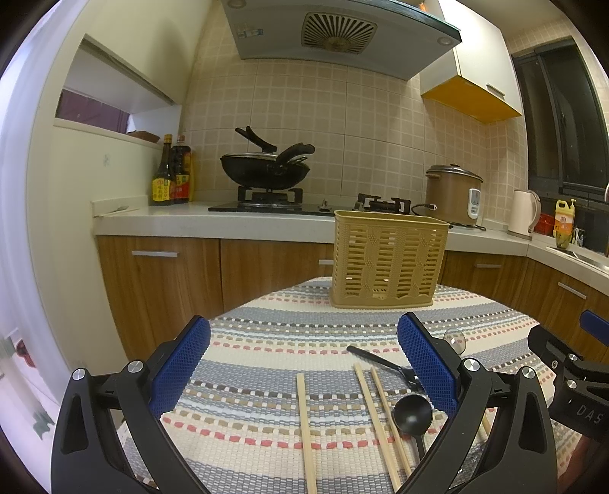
nearer to lens (the spot at 440,383 / the spot at 111,256) ... spot at 440,383
nearer the camera, the spot at 242,166 or the spot at 393,293 ... spot at 393,293
the spot at 449,123 compared to the spot at 165,307, nearer ... spot at 165,307
